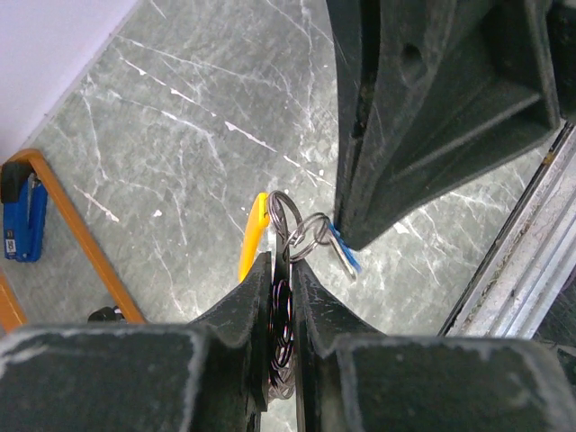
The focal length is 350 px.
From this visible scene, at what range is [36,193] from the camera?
55.8 cm

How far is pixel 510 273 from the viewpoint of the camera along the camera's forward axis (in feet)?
1.550

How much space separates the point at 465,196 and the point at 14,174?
674mm

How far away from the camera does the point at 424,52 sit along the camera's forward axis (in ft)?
0.251

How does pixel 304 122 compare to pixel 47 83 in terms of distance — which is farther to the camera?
pixel 47 83

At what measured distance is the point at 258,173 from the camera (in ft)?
1.778

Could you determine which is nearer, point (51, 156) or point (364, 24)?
point (364, 24)

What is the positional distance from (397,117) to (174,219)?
496 millimetres

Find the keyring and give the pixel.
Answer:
[297,238]

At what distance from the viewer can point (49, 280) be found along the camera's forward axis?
54.8 centimetres

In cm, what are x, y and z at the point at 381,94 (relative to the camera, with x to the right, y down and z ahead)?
(2.5, -3.3, 9.5)

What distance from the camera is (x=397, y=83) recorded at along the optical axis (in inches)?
3.46

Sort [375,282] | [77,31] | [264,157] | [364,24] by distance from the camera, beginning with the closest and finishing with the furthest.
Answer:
[364,24] → [375,282] → [264,157] → [77,31]

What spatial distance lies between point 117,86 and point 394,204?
0.622 m

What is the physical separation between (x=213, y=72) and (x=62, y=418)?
622 mm

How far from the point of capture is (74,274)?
545 millimetres

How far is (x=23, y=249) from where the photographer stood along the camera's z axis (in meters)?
0.529

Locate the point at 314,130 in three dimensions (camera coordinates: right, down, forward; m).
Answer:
(0.042, -0.135, 0.544)
